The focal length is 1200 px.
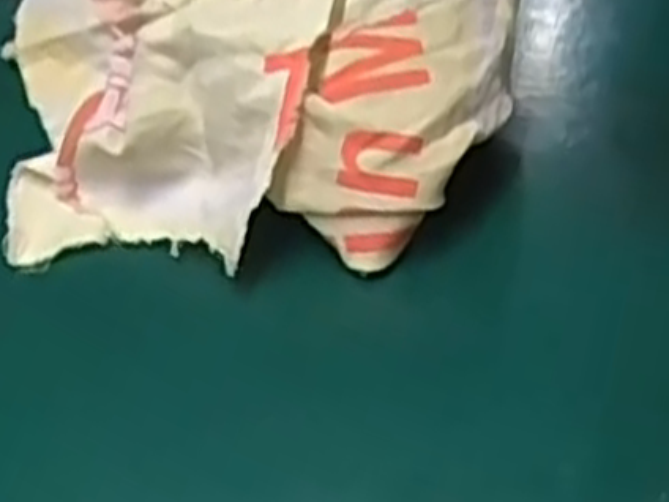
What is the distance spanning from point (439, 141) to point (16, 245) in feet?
0.479

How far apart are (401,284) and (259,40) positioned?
9.3cm

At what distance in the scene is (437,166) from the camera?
0.371 metres

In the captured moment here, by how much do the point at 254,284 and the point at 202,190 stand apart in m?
0.036

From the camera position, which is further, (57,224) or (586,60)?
(586,60)

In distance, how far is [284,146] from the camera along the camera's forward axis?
37.8cm

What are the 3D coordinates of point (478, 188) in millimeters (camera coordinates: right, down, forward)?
(49, -21, 406)

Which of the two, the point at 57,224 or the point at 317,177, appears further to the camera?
the point at 57,224

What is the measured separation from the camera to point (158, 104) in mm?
400

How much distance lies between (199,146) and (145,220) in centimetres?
3.0

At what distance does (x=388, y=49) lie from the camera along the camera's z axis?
0.385 m

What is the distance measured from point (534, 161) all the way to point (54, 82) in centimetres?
19.8

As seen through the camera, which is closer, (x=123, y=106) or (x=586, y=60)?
(x=123, y=106)

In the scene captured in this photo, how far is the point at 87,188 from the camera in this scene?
1.392ft

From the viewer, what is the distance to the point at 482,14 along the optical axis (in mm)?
401

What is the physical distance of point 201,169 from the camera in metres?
0.408

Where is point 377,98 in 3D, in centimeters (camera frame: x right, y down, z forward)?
(1.4, -4.8, 37.5)

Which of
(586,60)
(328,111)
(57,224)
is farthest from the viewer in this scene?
(586,60)

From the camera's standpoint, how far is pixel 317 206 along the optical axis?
380 millimetres

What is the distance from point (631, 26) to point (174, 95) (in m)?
0.207

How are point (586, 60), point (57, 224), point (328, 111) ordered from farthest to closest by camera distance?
1. point (586, 60)
2. point (57, 224)
3. point (328, 111)

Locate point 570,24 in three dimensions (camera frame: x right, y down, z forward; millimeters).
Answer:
(99, -96, 496)

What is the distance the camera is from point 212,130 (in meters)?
0.401
